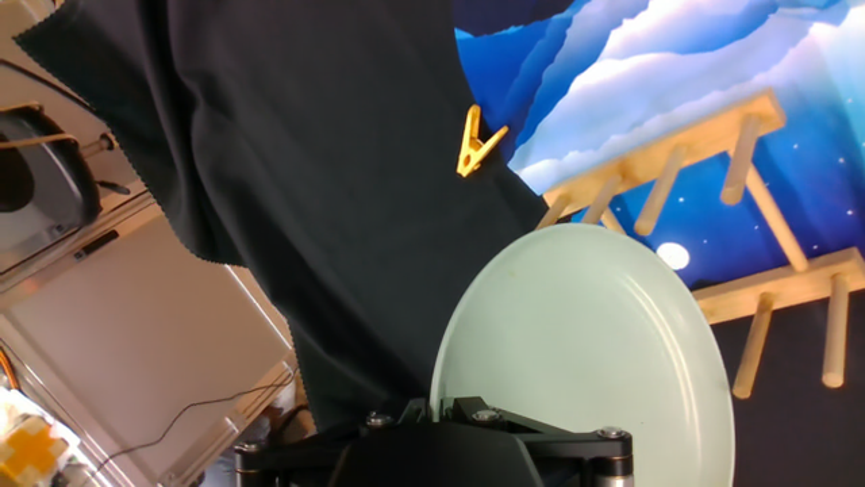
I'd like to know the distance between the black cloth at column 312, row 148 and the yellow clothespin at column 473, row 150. 0.173 meters
